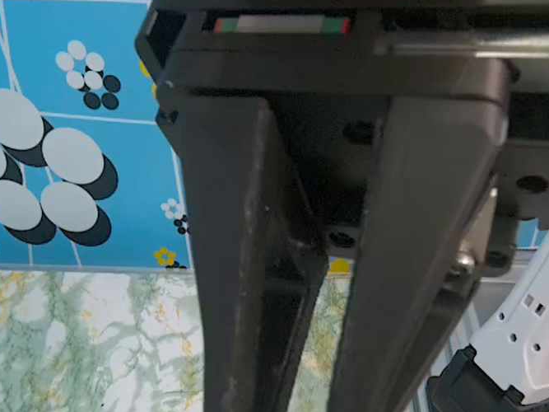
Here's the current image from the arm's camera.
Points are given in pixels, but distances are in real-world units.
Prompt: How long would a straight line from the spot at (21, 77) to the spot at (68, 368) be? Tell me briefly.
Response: About 0.325 m.

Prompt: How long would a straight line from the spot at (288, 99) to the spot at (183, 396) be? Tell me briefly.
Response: About 0.541 m.

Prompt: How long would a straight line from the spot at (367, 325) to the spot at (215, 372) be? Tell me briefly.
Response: About 0.030 m.

